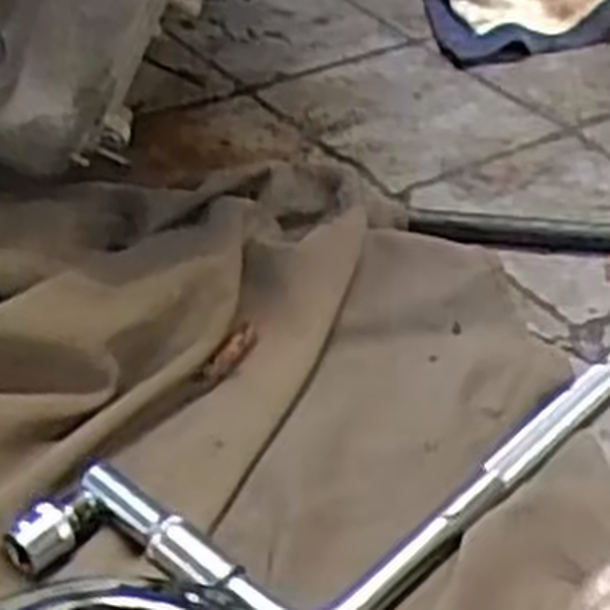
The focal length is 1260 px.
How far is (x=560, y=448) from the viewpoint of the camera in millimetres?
582

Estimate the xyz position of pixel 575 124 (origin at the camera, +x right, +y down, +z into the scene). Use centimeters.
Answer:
(17.3, -11.5, 82.2)

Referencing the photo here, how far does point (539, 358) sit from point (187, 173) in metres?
0.234

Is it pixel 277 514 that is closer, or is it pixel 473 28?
pixel 277 514

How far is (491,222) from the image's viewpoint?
722 mm

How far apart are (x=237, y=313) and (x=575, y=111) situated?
1.077ft

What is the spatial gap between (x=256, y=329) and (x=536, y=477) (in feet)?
0.489

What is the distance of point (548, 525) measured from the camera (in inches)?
21.34

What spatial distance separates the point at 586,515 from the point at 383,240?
0.188 metres

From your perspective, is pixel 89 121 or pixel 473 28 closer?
pixel 89 121

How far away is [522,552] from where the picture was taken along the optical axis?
1.744 feet

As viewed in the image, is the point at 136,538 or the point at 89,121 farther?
the point at 89,121

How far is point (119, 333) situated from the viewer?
0.563m

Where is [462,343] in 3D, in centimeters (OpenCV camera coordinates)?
(8.0, 2.0, 64.4)

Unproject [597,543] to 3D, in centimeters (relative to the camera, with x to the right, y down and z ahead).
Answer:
(12.4, 10.1, 54.4)

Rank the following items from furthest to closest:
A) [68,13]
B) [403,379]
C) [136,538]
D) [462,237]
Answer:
[462,237], [403,379], [68,13], [136,538]

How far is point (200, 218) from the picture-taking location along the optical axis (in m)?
0.649

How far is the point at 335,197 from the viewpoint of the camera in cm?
69.3

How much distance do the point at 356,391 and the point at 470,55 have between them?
13.30 inches

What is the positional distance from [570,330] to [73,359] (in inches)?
10.49

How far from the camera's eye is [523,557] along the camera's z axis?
0.530 meters

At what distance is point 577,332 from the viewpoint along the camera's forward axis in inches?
26.25

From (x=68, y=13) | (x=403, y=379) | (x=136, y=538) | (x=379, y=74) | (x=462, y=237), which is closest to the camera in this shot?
(x=136, y=538)
